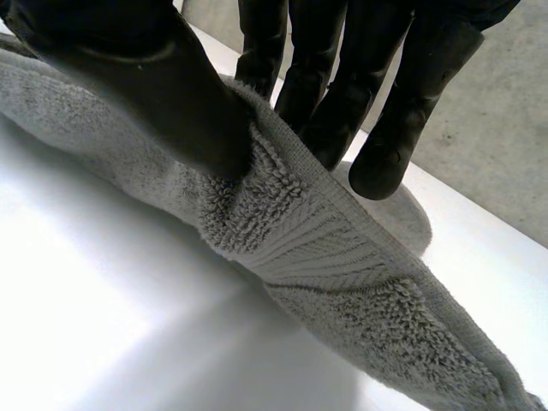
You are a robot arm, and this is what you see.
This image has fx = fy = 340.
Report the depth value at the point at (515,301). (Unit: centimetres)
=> 39.5cm from the camera.
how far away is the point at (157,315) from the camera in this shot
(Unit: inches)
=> Approximately 8.0in.
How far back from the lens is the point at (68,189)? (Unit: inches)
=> Roughly 9.8in from the viewpoint.
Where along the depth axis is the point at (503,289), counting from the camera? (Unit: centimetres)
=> I'd estimate 40.7cm.
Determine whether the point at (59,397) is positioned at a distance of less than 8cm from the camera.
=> no
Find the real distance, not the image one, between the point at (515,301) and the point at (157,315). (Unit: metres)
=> I get 0.409m.
